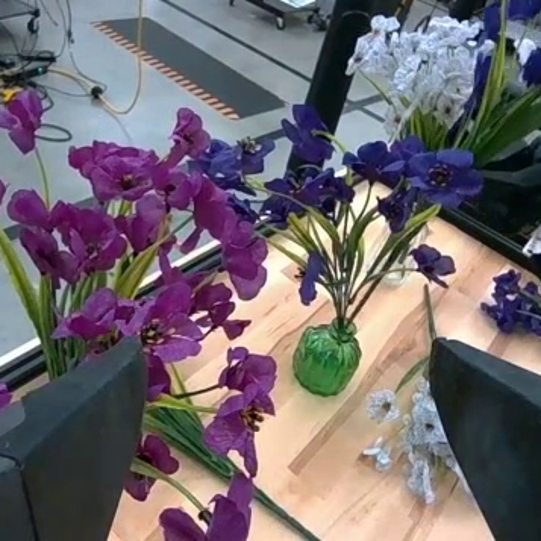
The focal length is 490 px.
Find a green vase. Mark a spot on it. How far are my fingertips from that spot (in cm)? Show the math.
Where the fingertips would meet: pixel (292, 358), depth ≈ 11.0 cm
Green vase: pixel (328, 349), depth ≈ 50.3 cm
Ahead = object depth − fingertip depth = 50.3 − 11.0 = 39.3 cm
Right of the fingertips ≈ 7.3 cm
Down from the fingertips ≈ 5.9 cm
Straight-line distance = √(ahead² + right² + down²) = √(39.3² + 7.3² + 5.9²) = 40.4 cm
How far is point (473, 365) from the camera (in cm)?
8.9
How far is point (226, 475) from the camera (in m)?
0.438
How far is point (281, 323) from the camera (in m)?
0.594
